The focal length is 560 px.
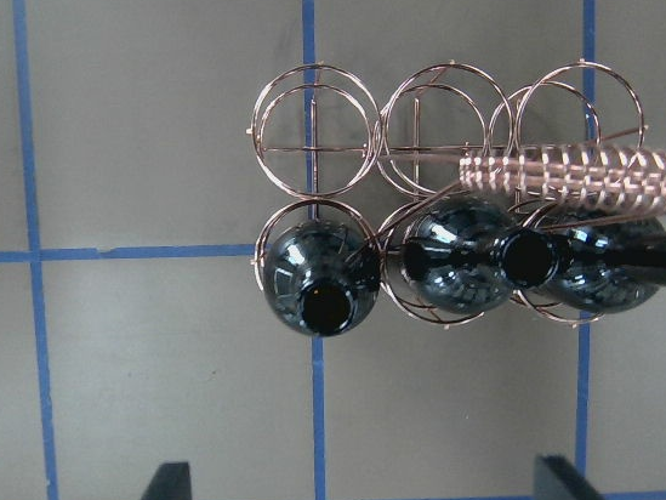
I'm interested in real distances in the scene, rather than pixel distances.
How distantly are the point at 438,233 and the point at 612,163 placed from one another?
155 millimetres

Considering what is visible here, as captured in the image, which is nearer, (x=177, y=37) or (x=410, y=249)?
(x=410, y=249)

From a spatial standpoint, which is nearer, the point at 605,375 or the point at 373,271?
the point at 373,271

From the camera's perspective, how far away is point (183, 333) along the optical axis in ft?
1.622

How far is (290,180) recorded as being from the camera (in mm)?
487

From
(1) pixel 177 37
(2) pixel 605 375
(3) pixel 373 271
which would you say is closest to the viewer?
(3) pixel 373 271

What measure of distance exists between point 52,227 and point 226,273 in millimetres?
155

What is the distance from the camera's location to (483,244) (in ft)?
0.958

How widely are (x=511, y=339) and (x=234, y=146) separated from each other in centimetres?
29.8

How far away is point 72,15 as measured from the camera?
0.468m

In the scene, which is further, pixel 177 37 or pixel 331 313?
pixel 177 37

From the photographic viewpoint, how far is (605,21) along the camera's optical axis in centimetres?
48.3

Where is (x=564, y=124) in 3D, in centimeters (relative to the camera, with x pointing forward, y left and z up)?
(49.0, -20.0, 10.8)

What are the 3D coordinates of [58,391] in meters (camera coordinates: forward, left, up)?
(0.495, 0.246, -0.127)

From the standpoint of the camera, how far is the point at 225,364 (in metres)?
0.498

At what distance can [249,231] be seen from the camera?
489 mm

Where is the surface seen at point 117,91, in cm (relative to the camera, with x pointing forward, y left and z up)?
(47.5, 18.4, 13.5)

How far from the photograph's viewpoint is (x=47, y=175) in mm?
479

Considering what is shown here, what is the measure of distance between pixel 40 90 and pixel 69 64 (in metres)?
0.033

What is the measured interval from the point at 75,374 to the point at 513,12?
494 mm

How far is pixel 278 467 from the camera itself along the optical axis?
1.665 feet

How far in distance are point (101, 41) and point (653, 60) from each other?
1.544ft

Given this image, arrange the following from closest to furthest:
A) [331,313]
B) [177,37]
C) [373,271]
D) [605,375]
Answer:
[331,313] → [373,271] → [177,37] → [605,375]
